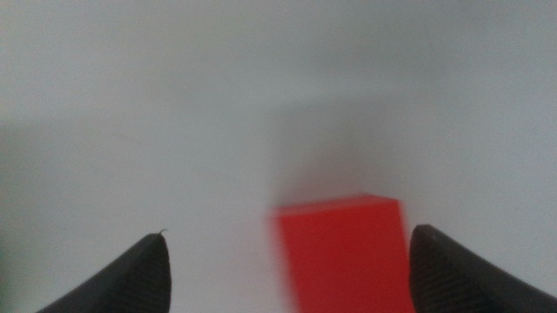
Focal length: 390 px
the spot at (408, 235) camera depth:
19.7 cm.
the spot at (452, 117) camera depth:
19.9 cm.
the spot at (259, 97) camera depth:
19.3 cm.
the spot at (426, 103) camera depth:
20.0 cm.
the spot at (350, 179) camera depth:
19.6 cm.
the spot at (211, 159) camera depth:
19.1 cm.
